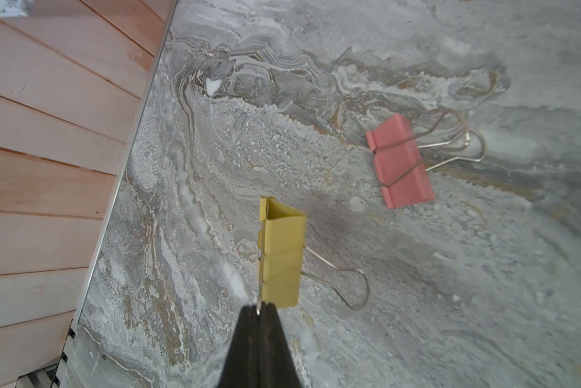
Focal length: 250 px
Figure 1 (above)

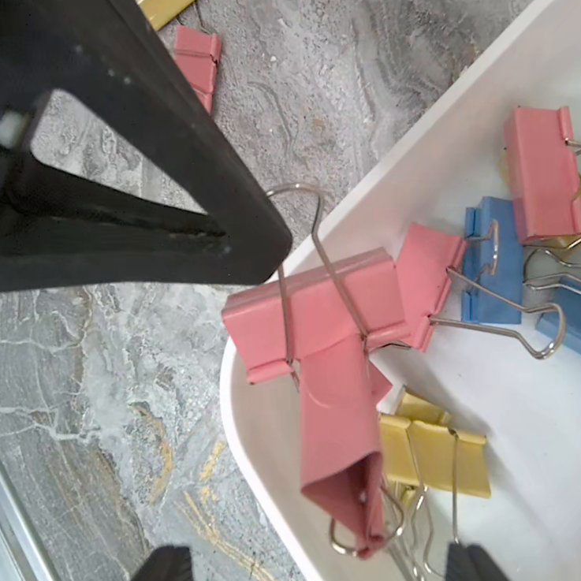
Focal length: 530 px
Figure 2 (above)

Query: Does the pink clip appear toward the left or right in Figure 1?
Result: Right
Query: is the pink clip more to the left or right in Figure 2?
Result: Right
